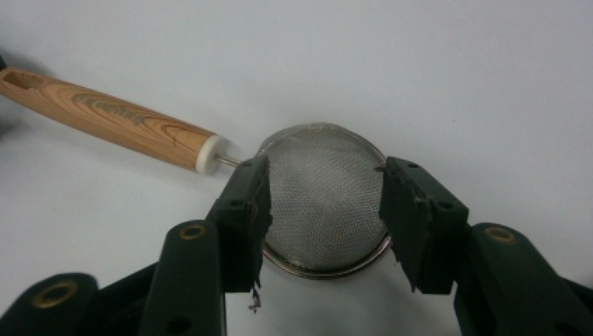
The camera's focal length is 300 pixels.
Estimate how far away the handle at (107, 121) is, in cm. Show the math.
True size: about 1.9 cm
Endpoints: (102, 138), (116, 98)
Size in the image = sqrt((116 - 102)^2 + (138 - 98)^2) = 42 px
Distance = focal length * true size / size in the image = 300 * 1.9 / 42 = 13.6 cm
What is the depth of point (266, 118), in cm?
15.5
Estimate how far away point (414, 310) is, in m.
0.12
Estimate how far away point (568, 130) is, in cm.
14.0
